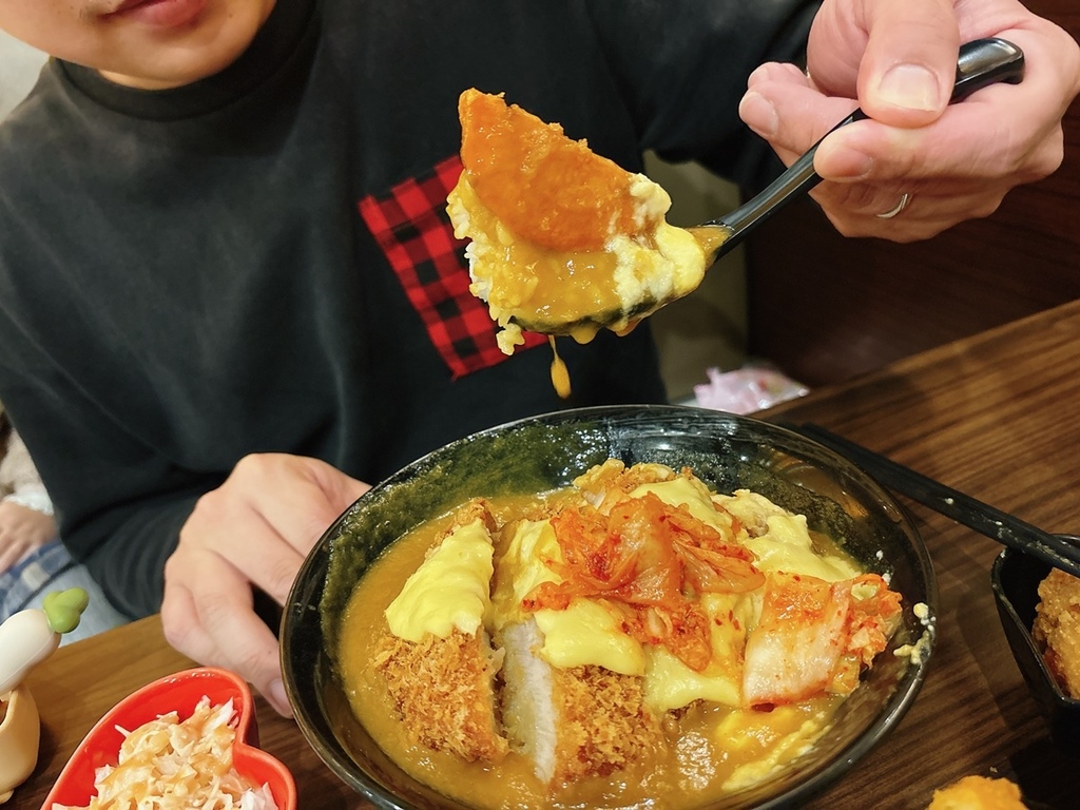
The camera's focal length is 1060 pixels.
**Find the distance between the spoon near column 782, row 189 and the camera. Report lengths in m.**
0.329 m

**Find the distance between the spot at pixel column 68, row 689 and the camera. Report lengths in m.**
0.375 m

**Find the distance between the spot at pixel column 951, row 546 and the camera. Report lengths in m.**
0.366 m

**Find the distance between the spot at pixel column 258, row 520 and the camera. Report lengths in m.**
0.390 m

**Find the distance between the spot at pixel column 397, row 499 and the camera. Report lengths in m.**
0.356 m

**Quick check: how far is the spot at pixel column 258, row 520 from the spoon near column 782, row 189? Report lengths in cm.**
21.8 cm

